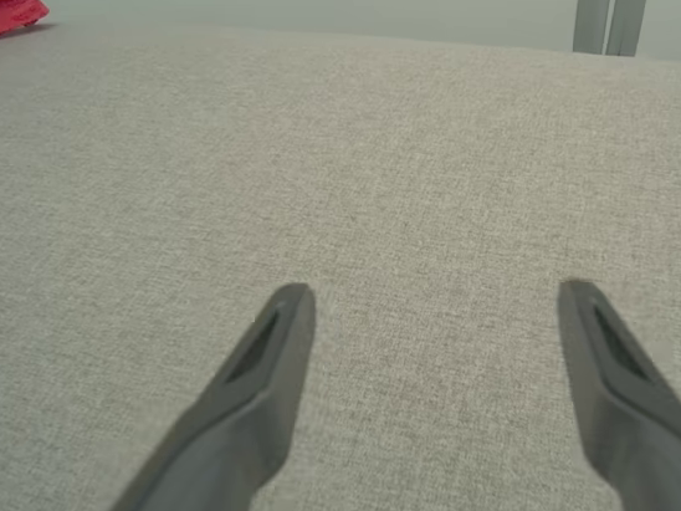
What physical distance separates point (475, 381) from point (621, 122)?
0.643 ft

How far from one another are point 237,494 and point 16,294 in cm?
24.1

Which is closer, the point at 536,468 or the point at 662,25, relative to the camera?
the point at 536,468

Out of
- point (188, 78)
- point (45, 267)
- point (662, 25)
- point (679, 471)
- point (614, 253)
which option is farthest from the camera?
point (662, 25)

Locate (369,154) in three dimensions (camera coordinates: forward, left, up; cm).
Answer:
(32.5, -1.6, 5.3)

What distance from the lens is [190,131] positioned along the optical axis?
14.38 inches

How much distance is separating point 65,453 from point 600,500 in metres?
0.180

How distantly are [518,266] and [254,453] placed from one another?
0.617 feet

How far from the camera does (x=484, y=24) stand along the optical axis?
71.8 cm

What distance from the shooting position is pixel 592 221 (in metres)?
0.264

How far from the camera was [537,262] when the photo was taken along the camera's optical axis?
0.817ft

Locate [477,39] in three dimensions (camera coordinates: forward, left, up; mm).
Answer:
(730, -168, 264)

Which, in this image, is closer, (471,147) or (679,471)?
(679,471)

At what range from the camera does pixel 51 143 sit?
37.6 centimetres

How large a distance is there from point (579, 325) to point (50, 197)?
0.306 meters

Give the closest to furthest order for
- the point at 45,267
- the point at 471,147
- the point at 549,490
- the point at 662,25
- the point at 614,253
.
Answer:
the point at 549,490
the point at 614,253
the point at 45,267
the point at 471,147
the point at 662,25

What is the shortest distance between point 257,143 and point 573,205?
17.3cm

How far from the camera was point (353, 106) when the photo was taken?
1.217 ft

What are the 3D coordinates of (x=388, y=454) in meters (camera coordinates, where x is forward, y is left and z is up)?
(0.201, -0.016, -0.065)

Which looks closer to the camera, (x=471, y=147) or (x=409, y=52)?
(x=471, y=147)

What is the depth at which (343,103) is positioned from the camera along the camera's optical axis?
375 millimetres

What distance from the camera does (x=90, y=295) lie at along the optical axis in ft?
0.902

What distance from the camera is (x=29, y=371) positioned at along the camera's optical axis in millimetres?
252
